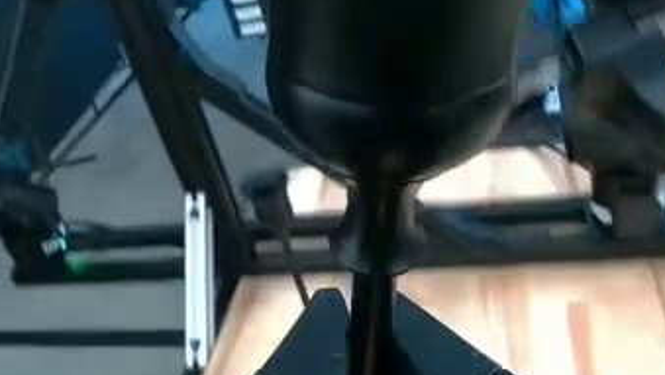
* **the spot at pixel (303,211) z-depth:** 0.698 metres
* **the spot at pixel (210,81) z-depth:** 0.524 metres
* **the spot at pixel (469,234) z-depth:** 0.583 metres
* **the spot at pixel (230,285) z-depth:** 0.641 metres
* **the spot at pixel (540,65) z-depth:** 0.264 metres
